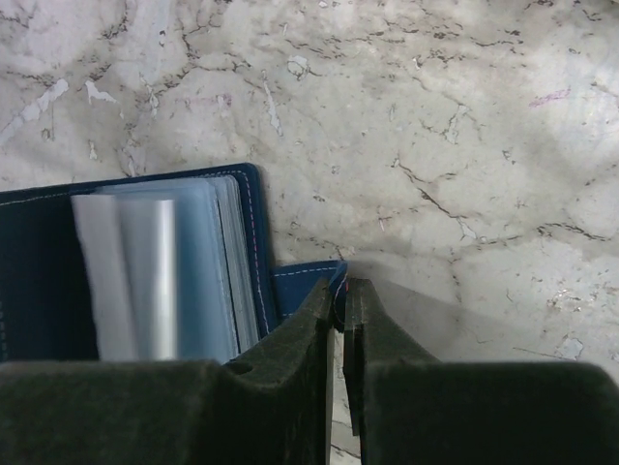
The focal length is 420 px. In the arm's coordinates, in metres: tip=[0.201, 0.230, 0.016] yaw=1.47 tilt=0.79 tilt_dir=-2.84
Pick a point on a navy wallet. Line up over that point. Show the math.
Navy wallet: at (26, 249)
Spot straight below the gripper: (350, 283)
Error right in the image: about -0.076 m
Error up in the image: about 0.019 m
Image right, in the arm's axes = (cos(yaw), sin(yaw)) = (cos(1.47), sin(1.47)) = (0.101, 0.995)
Image up, in the arm's axes = (-sin(yaw), cos(yaw)) = (-0.995, 0.101)
Move = error right * image right + error up * image up = -0.076 * (0.101, 0.995) + 0.019 * (-0.995, 0.101) = (-0.027, -0.074) m
Target = tip + move = (0.201, 0.230) + (-0.027, -0.074) = (0.174, 0.156) m
Distance to move = sqrt((-0.027)^2 + (-0.074)^2) = 0.079 m
Lined up to begin with (within 0.02 m)? 0.079 >= 0.02, so no
